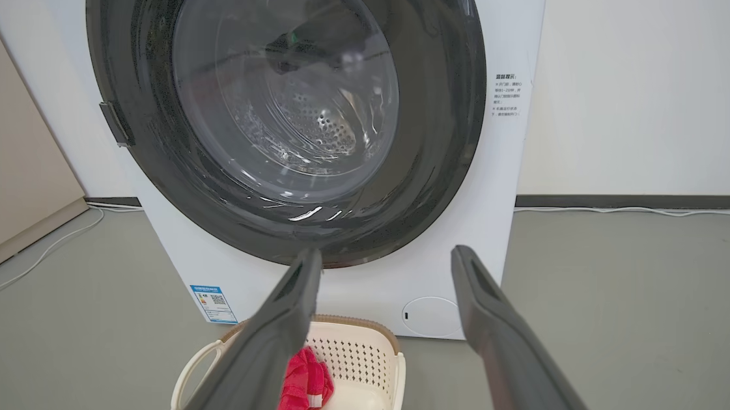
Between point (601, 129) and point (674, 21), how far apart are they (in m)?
0.259

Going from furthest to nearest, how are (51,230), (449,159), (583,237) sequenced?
(51,230), (583,237), (449,159)

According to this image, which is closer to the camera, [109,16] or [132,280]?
[109,16]

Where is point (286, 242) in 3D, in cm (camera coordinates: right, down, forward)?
(-11.8, 5.7, 49.4)

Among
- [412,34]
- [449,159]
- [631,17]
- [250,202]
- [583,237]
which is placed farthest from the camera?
[583,237]

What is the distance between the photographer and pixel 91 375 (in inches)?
25.83

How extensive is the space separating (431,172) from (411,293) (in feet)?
0.815

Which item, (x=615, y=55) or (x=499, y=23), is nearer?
(x=499, y=23)

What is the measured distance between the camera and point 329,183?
46.8 cm

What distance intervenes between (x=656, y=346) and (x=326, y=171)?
0.660m

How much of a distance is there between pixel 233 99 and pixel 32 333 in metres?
0.837

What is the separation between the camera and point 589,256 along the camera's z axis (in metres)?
0.738

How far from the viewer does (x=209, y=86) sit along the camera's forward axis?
1.460ft

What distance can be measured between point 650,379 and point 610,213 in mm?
502

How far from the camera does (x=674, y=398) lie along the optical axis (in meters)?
0.461

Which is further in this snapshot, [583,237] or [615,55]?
[583,237]

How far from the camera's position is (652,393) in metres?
0.474

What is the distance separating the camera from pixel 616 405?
47.2cm

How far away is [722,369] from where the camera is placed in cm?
47.9

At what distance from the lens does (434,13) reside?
0.294 metres

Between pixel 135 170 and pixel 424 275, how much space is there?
48.9cm

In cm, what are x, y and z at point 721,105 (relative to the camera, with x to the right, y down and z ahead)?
(83.8, -23.3, 66.8)

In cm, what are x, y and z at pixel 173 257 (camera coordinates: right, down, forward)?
(-36.0, 9.9, 61.5)
